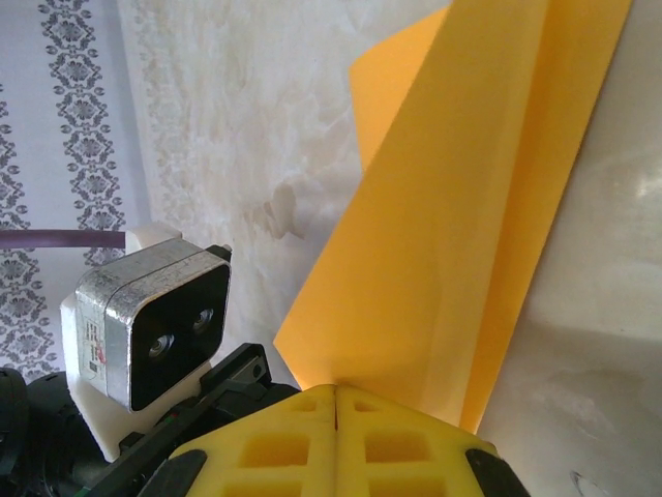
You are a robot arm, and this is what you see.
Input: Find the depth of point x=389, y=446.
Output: The depth is 0.072 m.
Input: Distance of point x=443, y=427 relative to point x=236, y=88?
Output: The distance is about 0.214 m.
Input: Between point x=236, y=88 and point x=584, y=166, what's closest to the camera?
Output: Going with point x=584, y=166.
